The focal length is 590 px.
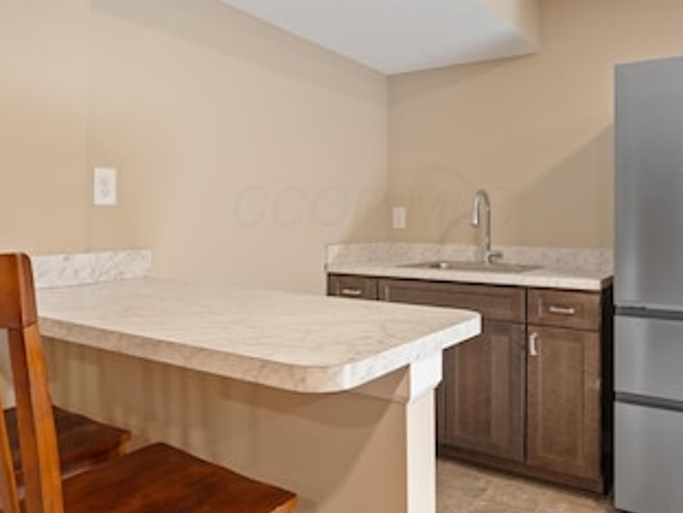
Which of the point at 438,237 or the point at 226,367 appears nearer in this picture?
the point at 226,367

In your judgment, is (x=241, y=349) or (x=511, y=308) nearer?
(x=241, y=349)

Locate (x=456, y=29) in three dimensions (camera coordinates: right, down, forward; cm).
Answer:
(55, -108, 269)

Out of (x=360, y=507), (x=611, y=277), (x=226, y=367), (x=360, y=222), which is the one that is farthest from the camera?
(x=360, y=222)

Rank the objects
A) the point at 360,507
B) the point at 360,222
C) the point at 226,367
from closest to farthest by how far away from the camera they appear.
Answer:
the point at 226,367, the point at 360,507, the point at 360,222

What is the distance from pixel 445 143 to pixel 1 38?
2.32 meters

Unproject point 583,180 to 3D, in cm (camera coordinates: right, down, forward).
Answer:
(125, -40, 295)

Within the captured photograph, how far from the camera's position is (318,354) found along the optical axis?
0.97 m

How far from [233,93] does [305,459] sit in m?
1.70

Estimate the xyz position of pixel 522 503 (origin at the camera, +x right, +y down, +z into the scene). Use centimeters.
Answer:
(75, 100, 247)

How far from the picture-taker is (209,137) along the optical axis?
2.43m

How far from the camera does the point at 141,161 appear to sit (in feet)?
7.16

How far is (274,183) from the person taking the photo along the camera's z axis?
2783 mm

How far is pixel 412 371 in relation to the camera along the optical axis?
1130mm

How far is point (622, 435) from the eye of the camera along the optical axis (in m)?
2.30

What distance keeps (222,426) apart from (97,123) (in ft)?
3.79

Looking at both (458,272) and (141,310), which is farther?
(458,272)

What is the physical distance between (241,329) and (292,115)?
1.87 m

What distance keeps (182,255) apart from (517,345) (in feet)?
4.82

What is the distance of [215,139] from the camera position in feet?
8.08

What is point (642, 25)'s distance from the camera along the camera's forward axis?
2738mm

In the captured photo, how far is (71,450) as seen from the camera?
1.42m

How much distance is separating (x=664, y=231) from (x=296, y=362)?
1793 millimetres
